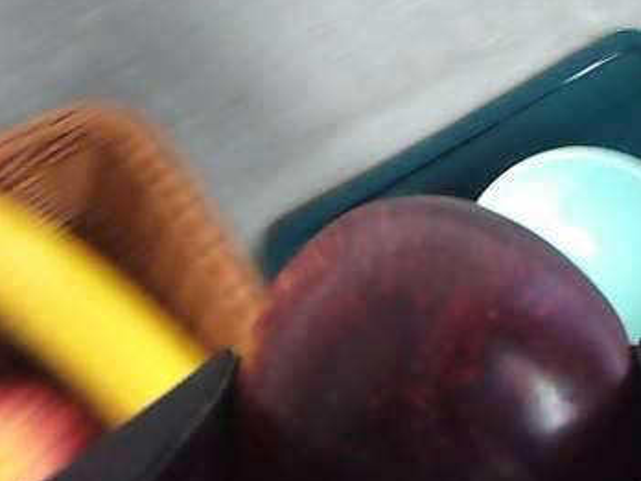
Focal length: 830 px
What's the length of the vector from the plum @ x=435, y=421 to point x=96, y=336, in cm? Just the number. 28.6
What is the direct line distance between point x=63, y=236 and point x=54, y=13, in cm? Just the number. 13.3
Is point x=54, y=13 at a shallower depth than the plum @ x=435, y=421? no
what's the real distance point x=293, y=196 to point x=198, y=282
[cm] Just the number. 8.3
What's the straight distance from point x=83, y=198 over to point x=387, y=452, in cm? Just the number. 33.3
